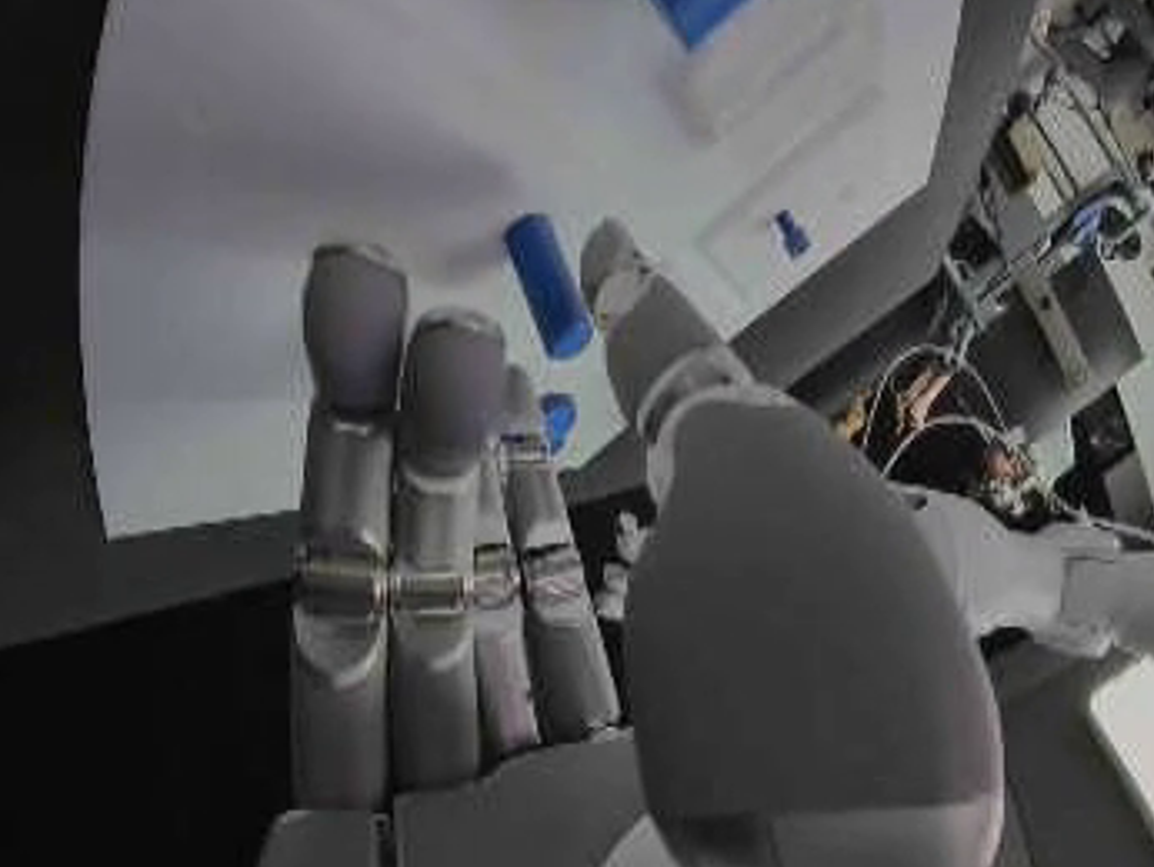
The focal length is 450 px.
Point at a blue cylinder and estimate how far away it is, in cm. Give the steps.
Position in the image: (551, 295)
Edges: (524, 217), (574, 355)
Size in pixels = √((574 − 524)² + (355 − 217)²) = 147 px
Real size ≈ 4.2 cm
Distance = focal length × real size / size in pixels = 450 × 4.2 / 147 = 12.9 cm
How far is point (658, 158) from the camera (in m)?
0.154
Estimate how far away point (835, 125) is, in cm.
17.5
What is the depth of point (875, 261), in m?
0.392
